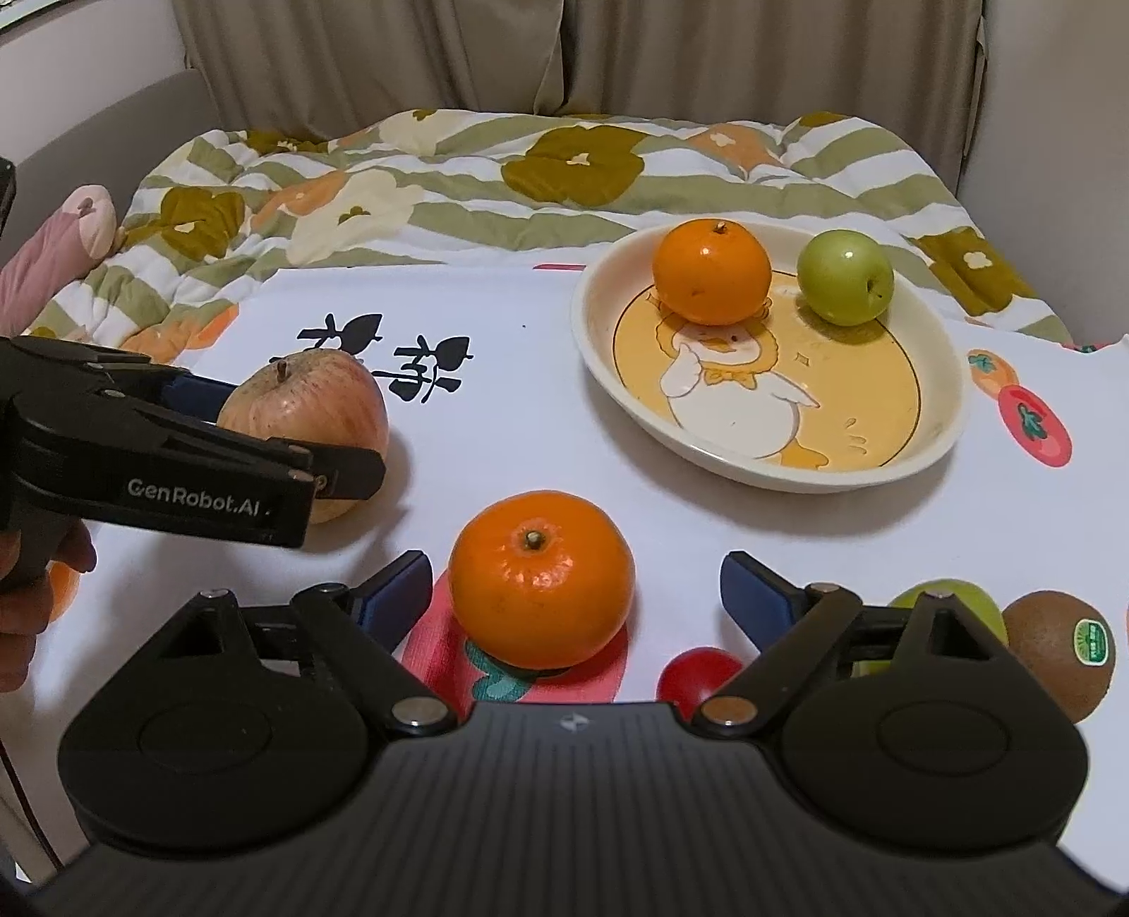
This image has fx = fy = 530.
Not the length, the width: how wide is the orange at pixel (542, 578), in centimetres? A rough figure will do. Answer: Somewhere near 6 centimetres.
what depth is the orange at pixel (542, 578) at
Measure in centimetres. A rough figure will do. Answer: I'd say 14 centimetres.
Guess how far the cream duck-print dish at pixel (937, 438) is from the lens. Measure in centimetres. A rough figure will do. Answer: That's 18 centimetres.
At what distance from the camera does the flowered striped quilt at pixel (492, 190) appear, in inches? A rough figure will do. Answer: That's 32 inches.
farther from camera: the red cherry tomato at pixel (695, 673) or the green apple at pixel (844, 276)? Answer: The green apple is further away.
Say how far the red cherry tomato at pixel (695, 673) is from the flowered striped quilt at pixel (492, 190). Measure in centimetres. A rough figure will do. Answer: 84 centimetres
